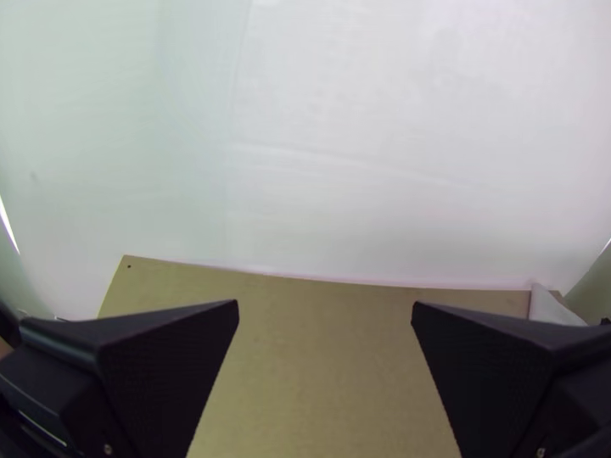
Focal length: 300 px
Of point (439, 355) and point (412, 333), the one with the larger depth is point (412, 333).
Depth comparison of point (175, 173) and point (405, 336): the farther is point (405, 336).
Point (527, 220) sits 52 cm from the camera.
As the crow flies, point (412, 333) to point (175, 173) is 49 cm.
